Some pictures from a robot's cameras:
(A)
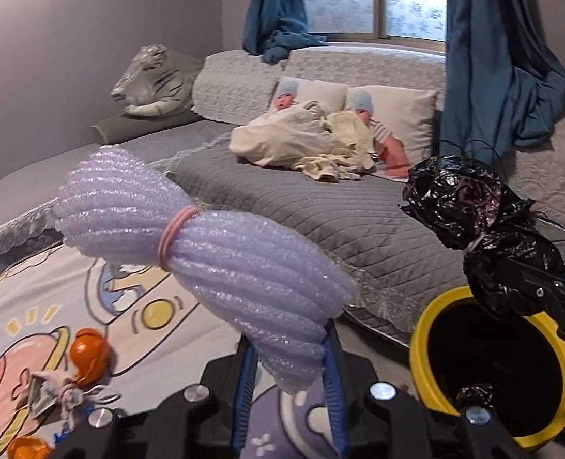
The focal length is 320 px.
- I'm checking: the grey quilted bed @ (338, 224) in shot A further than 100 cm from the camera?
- no
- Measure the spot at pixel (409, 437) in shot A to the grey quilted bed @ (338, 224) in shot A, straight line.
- I get 78.2 cm.
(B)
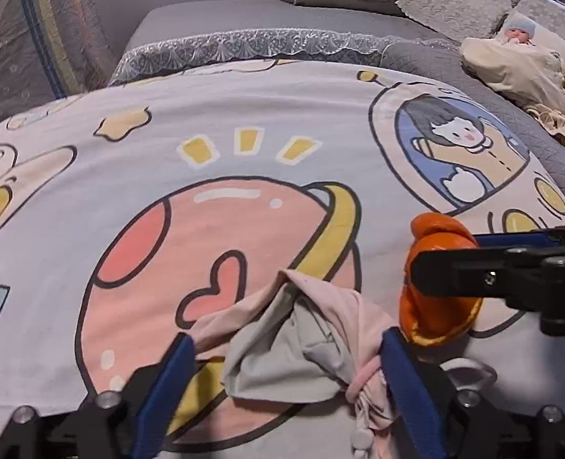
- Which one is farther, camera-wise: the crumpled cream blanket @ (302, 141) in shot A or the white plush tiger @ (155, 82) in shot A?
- Probably the white plush tiger.
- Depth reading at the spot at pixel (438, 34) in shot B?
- 125.4 cm, roughly.
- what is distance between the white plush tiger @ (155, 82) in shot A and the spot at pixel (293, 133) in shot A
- About 131.8 cm apart.
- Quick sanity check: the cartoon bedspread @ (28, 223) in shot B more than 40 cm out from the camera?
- no
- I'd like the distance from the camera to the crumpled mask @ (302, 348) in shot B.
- Approximately 11.8 cm.
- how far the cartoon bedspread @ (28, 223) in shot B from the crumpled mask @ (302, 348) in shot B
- Straight line: 20.2 cm.
